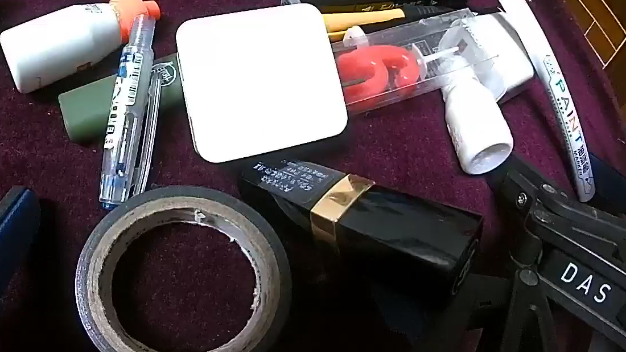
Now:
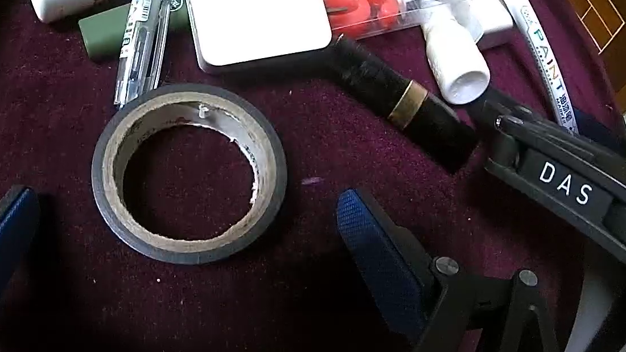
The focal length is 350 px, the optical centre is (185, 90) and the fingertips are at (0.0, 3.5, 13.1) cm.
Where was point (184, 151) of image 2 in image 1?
[178, 250]
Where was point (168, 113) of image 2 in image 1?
[160, 216]
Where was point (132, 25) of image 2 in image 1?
[117, 110]
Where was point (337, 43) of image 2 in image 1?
[352, 124]
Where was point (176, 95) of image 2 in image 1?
[168, 201]
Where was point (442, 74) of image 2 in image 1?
[463, 146]
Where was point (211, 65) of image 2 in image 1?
[209, 161]
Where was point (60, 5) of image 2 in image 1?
[39, 74]
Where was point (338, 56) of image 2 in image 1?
[353, 136]
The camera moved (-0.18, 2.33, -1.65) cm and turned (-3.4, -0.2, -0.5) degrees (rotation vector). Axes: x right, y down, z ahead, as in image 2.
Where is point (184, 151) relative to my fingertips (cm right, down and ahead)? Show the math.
In image 1: (178, 250)
Lens distortion: too large to triangulate
Estimated depth ≈ 12.1 cm
Right of the camera = (x − centre x) × depth ÷ focal length = (184 − 185) × 12.1 ÷ 350 = 0.0 cm
Down from the camera = (y − centre y) × depth ÷ focal length = (151 − 90) × 12.1 ÷ 350 = 2.1 cm
Offset = (right, down, depth) − fingertips = (0.0, 2.1, 12.1) − (0.0, 3.5, 13.1) = (0.0, -1.4, -1.0) cm
Between the fingers? maybe
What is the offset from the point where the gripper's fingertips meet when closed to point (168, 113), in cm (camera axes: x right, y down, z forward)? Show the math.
In image 1: (160, 216)
Lens distortion: small
Corrected for the turn = (160, 216) rotated by (3.4, 0.2, 0.5) degrees = (161, 193)
Disparity in y = 193 − 113 = 80 px
Pixels from centre = 193 − 90 = 103 px
Depth = (focal length × move down − pixels from centre × move ahead) ÷ disparity = (350 × 2.33 − 103 × (-1.65)) ÷ 80 = (815.5 − (-169.95)) ÷ 80 = 985.45 ÷ 80 = 12.3 cm
Right of the camera = (x − centre x) × depth ÷ focal length = (168 − 185) × 12.3 ÷ 350 = -0.6 cm
Down from the camera = (y − centre y) × depth ÷ focal length = (113 − 90) × 12.3 ÷ 350 = 0.8 cm
Offset = (right, down, depth) − fingertips = (-0.6, 0.8, 12.3) − (0.0, 3.5, 13.1) = (-0.6, -2.7, -0.8) cm
Between the fingers? no
